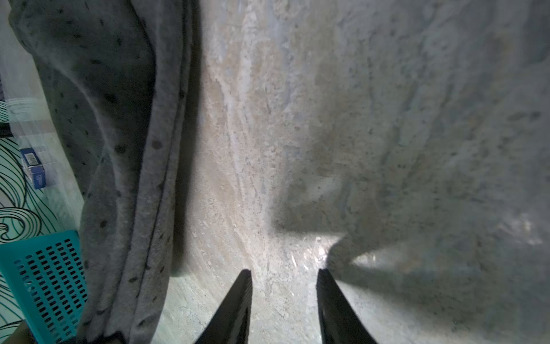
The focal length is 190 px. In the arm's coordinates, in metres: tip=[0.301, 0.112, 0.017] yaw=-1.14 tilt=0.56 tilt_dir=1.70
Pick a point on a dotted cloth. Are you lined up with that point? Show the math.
Dotted cloth: at (109, 50)
Where the gripper would land: (291, 263)
Error right in the image ≈ -0.105 m
Error up in the image ≈ 0.103 m
Image right, in the arm's axes = (cos(yaw), sin(yaw)) = (cos(-1.14), sin(-1.14)) = (0.418, -0.909)
Image up, in the arm's axes = (-sin(yaw), cos(yaw)) = (0.909, 0.418)
Move = error right · image right + error up · image up = -0.105 · (0.418, -0.909) + 0.103 · (0.909, 0.418) = (0.050, 0.138) m
Target = tip + move = (0.301, 0.112) + (0.050, 0.138) = (0.351, 0.250) m
Length of the move = √(0.050² + 0.138²) = 0.147 m
Lined up (within 0.02 m)? 0.147 ≥ 0.02, so no
